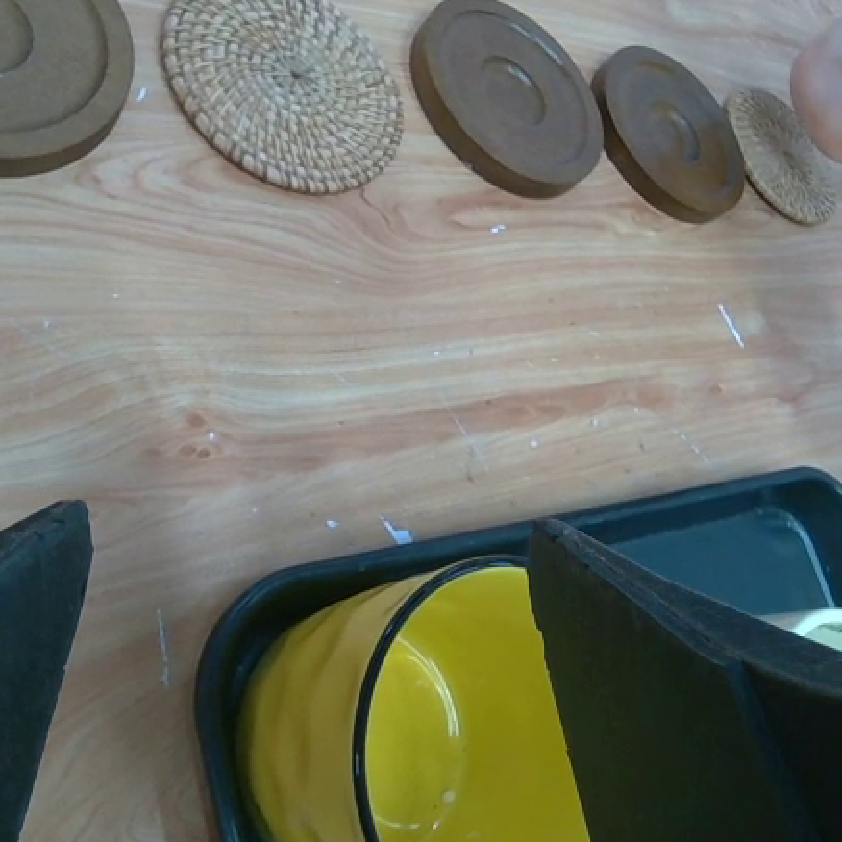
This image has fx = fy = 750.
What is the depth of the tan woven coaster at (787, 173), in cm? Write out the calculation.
Physical span ≈ 9.7 cm
Edge pixels: (746, 92), (812, 224)
Apparent span = sqrt((812 - 746)^2 + (224 - 92)^2) = 148 px
Depth = focal length * physical span / apparent span = 750 * 9.7 / 148 = 49.2 cm
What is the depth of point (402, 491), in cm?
27.6
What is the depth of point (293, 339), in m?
0.276
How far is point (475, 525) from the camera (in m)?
0.287
